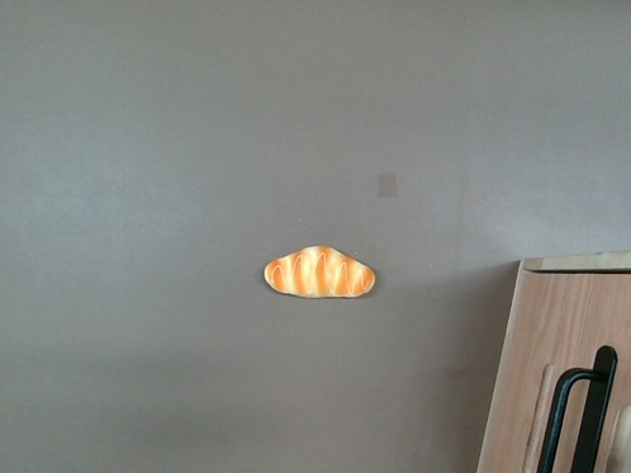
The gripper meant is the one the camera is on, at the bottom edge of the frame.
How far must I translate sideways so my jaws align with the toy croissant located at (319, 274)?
That's 38 millimetres left.

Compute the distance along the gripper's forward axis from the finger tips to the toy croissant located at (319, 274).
439 millimetres ahead.

